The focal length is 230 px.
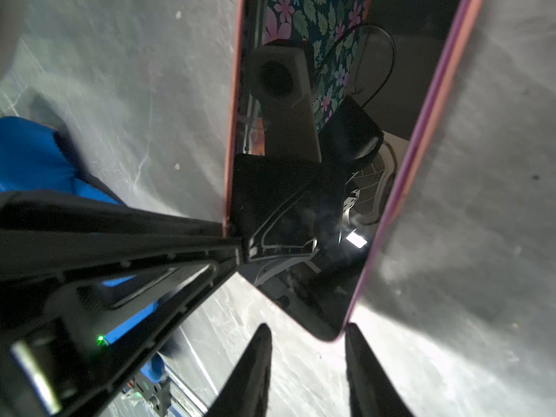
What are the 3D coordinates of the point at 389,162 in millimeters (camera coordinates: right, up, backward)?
(39, 15, -77)

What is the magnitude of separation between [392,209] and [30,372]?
0.118 meters

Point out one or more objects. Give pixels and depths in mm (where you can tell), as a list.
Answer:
- case (436,119): 67 mm
- phone (299,216)

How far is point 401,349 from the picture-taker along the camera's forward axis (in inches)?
3.91

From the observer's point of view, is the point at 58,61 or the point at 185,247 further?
the point at 58,61

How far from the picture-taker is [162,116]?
5.77 inches

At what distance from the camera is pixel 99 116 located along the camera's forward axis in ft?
0.622

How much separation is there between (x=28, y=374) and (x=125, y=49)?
0.150 m

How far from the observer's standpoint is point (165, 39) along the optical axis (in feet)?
0.411

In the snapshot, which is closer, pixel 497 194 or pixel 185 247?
pixel 497 194

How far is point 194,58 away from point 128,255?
9.0 centimetres

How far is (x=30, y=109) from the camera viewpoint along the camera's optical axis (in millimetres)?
264

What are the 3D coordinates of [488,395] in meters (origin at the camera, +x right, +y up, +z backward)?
(0.082, -0.068, -0.084)

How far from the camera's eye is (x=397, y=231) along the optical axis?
0.279ft

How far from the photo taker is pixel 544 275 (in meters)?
0.063

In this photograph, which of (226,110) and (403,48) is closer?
(403,48)

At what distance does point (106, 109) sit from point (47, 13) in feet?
0.256

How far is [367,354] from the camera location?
73 millimetres
